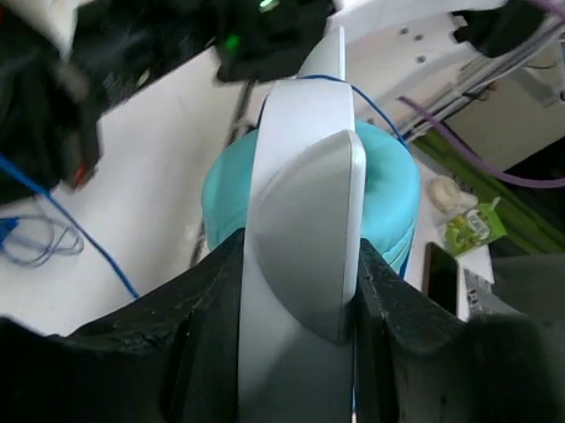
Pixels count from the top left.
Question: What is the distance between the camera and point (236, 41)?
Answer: I'd say 0.305m.

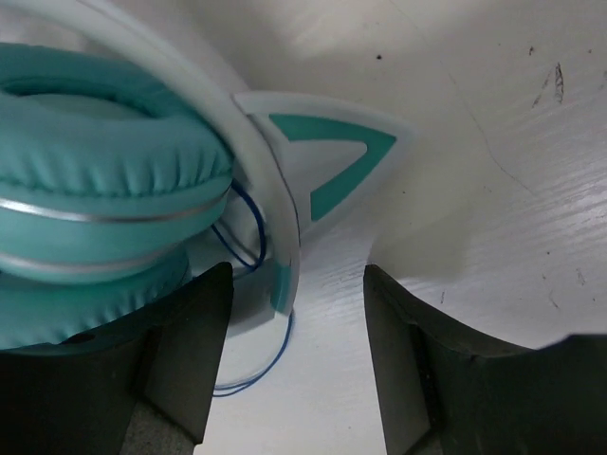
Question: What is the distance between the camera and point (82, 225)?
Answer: I'd say 0.086m.

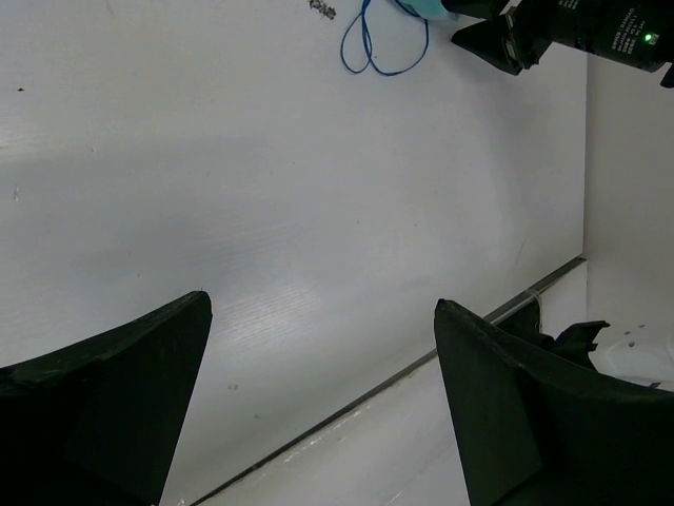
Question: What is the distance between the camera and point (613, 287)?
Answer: I'd say 0.759m.

